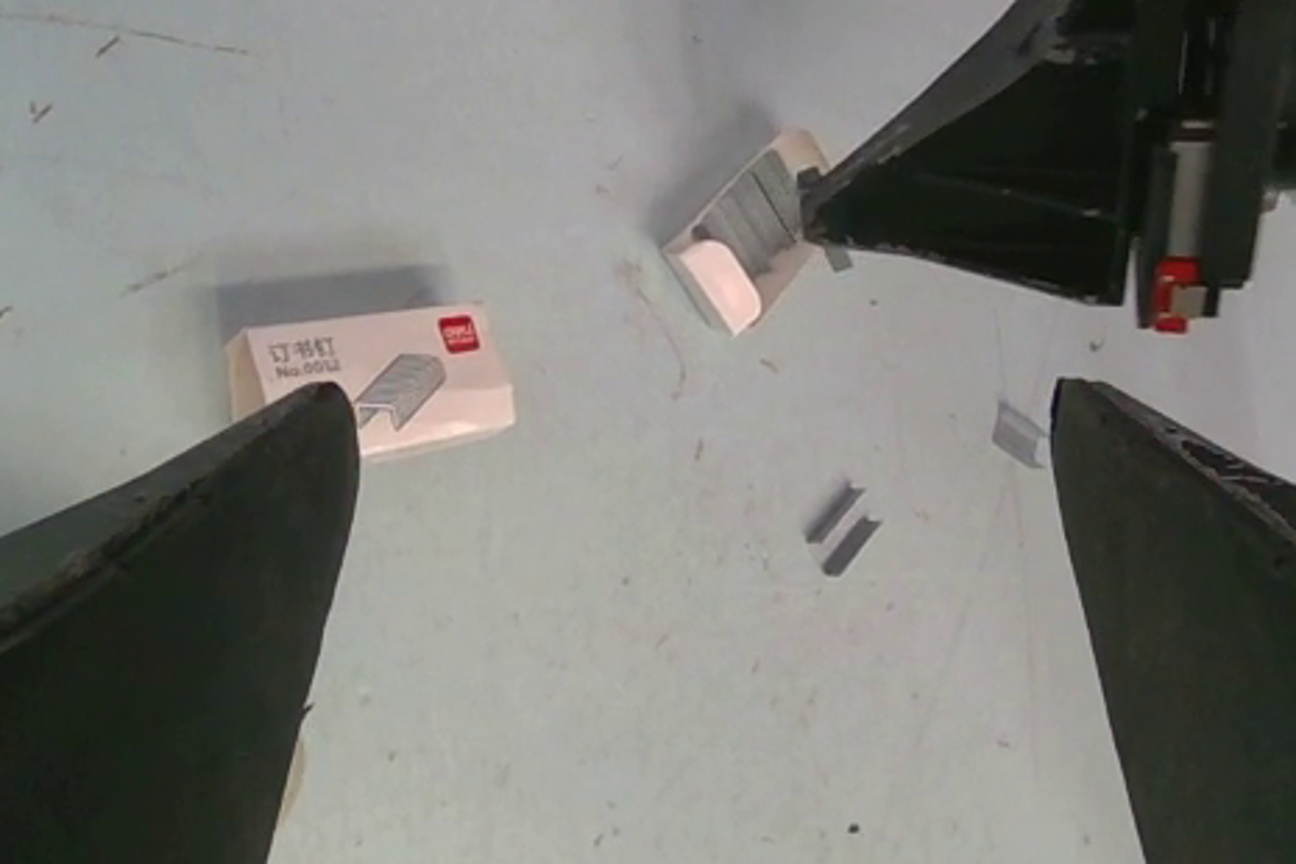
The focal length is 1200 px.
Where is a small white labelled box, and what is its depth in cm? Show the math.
Pixel: (416, 360)
Endpoints: (363, 315), (379, 459)
Span in pixels = √((379 − 363)² + (459 − 315)²) = 145 px
True span ≈ 3.1 cm
Depth = focal length × true span / span in pixels = 1200 × 3.1 / 145 = 25.7 cm
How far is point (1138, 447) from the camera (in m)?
0.120
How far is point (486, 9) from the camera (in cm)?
30.3
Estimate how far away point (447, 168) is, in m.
0.289
